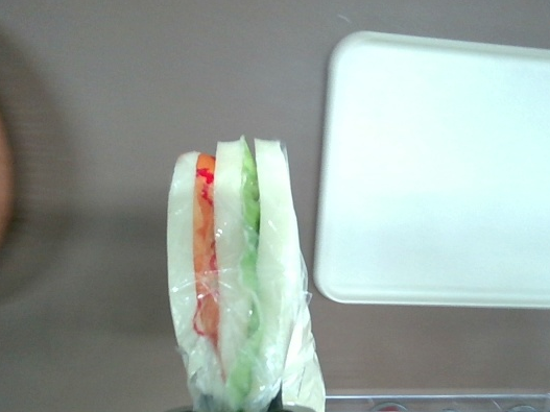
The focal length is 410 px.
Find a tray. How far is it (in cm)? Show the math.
Position in the image: (476, 168)
Endpoints: (471, 305), (479, 44)
Apparent span = √((479 − 471)² + (305 − 44)²) = 261 px
Actual span ≈ 27.3 cm
Depth = focal length × actual span ÷ apparent span = 410 × 27.3 ÷ 261 = 42.9 cm
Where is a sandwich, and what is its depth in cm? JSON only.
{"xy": [236, 283], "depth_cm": 12.6}
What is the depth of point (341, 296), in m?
0.441
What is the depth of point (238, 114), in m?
0.388
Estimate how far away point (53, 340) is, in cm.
43.1
